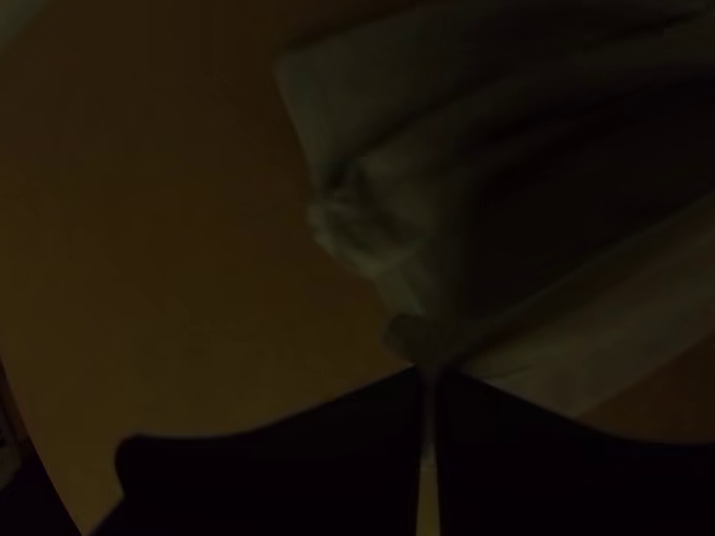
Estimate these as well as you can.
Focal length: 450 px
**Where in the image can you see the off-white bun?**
not visible

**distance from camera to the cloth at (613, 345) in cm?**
~16.2 cm

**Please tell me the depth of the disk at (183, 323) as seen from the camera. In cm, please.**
no disk visible

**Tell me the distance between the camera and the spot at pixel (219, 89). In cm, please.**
~22.3 cm

